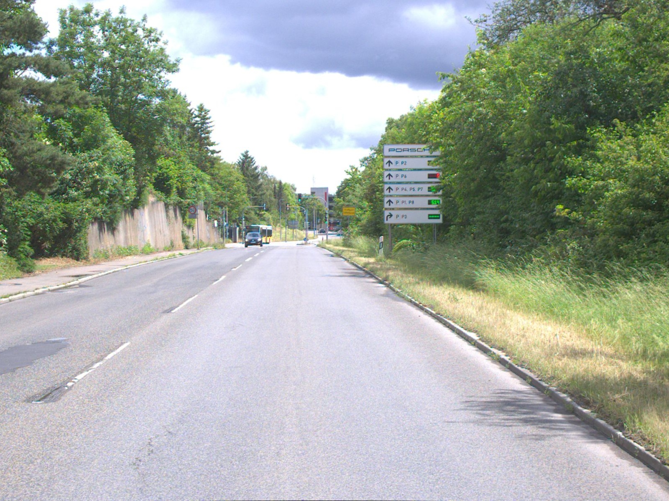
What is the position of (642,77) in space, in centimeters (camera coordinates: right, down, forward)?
(714, -397, 3330)

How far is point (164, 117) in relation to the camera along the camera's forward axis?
7658cm

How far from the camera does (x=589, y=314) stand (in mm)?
21615

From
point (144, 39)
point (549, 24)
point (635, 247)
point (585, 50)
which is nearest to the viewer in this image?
point (635, 247)

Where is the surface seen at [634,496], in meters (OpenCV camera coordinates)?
(1.75, 1.43, 8.38)

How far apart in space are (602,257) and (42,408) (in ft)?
60.6

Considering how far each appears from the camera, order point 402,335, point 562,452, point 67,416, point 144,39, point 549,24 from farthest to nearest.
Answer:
1. point 144,39
2. point 549,24
3. point 402,335
4. point 67,416
5. point 562,452

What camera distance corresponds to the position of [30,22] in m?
44.0

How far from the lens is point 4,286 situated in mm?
36078

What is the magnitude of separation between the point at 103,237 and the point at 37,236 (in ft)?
46.7

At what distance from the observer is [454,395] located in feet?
42.6

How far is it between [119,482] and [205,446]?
1414mm

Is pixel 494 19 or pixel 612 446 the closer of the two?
pixel 612 446

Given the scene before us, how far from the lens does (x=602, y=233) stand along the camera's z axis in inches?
1144

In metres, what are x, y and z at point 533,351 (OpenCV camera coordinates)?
(2.19, 1.10, 15.76)

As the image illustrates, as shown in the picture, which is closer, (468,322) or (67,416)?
(67,416)

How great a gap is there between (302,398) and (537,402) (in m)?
2.06

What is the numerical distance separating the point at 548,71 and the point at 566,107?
408 centimetres

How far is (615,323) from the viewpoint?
19.9m

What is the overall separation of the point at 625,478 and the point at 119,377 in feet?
21.4

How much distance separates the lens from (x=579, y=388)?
41.3 ft

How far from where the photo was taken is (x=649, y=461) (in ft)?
30.4

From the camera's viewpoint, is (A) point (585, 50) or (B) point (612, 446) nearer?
(B) point (612, 446)
